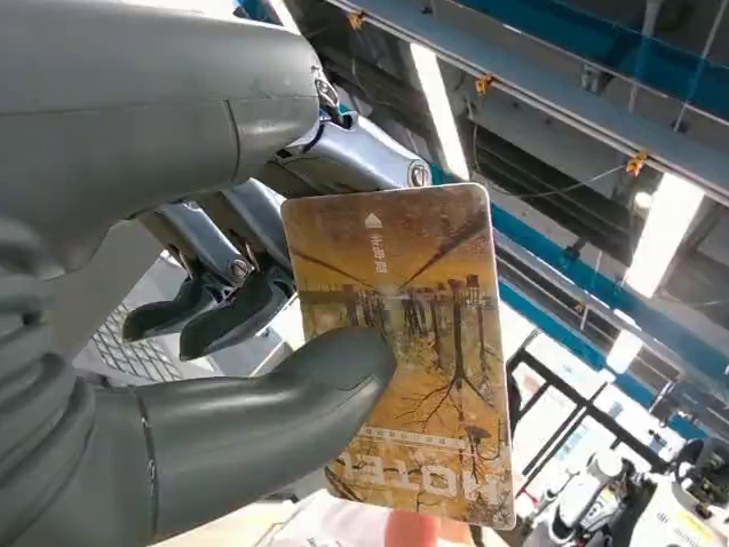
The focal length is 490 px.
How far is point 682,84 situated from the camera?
1.61m

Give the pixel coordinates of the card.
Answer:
[409, 341]

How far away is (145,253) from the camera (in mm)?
332

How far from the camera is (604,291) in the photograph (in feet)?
10.30

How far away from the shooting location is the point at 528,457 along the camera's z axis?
436.3 cm

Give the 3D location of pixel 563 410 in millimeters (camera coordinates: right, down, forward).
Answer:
(1871, 1286, 4490)

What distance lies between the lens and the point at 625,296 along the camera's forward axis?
3.10m

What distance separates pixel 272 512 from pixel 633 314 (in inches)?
123.95

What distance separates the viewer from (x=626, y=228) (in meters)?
2.69

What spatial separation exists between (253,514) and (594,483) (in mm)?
1477

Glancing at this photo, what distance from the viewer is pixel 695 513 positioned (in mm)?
1375

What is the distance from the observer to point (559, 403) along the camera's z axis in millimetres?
4531

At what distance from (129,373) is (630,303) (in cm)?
327.3

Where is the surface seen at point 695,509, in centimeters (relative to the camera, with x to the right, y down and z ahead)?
(98.0, 70.2, 138.2)
